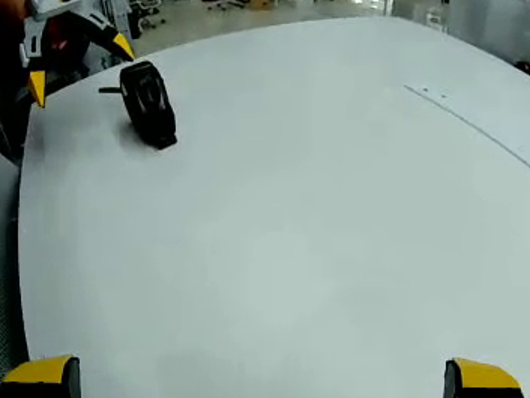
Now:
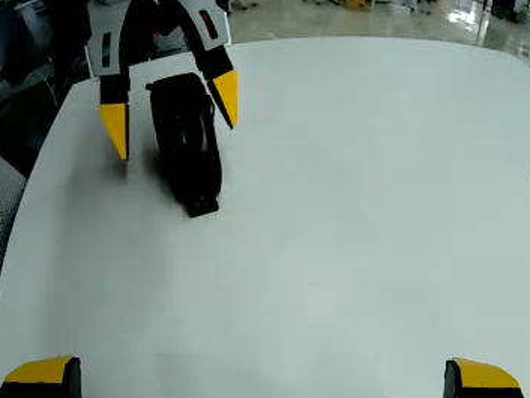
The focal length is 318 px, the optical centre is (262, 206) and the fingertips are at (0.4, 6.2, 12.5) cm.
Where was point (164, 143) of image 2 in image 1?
[135, 108]
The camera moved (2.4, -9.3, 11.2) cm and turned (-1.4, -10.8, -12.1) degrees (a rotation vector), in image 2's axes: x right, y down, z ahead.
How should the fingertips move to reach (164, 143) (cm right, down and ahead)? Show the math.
Match in image 1: (135, 108)
Lens distortion: too large to triangulate
Depth by eye ≈ 23.0 cm
Right of the camera ≈ -7.5 cm
Down from the camera ≈ -4.8 cm
Offset = (right, down, depth) − fingertips = (-7.5, -4.8, 23.0) − (0.4, 6.2, 12.5) = (-7.9, -11.0, 10.5) cm
Between the fingers? no
